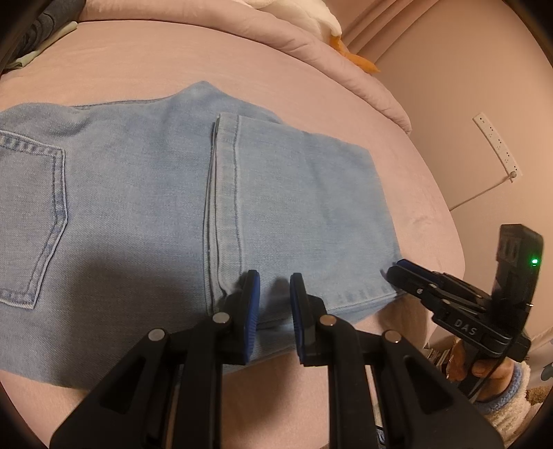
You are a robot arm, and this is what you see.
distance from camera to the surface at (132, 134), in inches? Maybe 4.3 inches.
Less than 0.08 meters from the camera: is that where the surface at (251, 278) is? No
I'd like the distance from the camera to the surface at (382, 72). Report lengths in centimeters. Estimated at 109.0 centimeters.
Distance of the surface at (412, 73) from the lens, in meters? Its depth is about 0.899 meters.
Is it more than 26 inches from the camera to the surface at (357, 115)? No
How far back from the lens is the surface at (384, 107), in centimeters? Roughly 60.0 centimeters.
